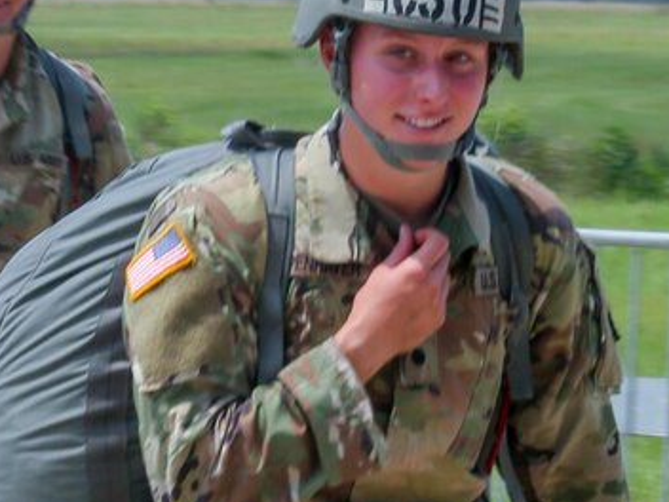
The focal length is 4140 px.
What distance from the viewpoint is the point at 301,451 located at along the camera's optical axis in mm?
4339

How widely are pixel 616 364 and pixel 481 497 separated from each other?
0.23 meters

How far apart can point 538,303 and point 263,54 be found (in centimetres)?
5853

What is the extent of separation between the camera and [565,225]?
4.79 meters

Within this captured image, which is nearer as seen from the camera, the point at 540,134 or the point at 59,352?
the point at 59,352

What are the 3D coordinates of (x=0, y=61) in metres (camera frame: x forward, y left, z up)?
(7.17, 0.58, 0.33)

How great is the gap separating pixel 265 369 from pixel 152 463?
0.18m

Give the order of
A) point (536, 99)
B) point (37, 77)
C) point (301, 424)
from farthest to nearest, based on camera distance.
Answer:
point (536, 99) → point (37, 77) → point (301, 424)

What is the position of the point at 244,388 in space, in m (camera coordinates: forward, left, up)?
(4.46, 0.10, -0.15)

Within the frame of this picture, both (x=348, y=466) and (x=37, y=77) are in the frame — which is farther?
(x=37, y=77)

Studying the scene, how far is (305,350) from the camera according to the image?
4.52 metres

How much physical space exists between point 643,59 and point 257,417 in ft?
185

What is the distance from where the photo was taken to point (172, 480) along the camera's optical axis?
4355 millimetres

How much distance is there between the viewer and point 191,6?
3065 inches

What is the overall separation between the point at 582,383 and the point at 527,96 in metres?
43.1

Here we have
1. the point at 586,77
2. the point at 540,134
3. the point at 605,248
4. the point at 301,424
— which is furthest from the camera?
the point at 586,77

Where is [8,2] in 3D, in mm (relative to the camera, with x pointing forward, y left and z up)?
(6983, 551, 419)

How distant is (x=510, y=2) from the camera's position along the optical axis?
459cm

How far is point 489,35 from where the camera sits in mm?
4522

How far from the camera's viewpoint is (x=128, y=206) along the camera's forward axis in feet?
15.7

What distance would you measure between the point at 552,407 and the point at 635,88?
4828 cm

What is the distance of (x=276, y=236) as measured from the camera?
4.50m
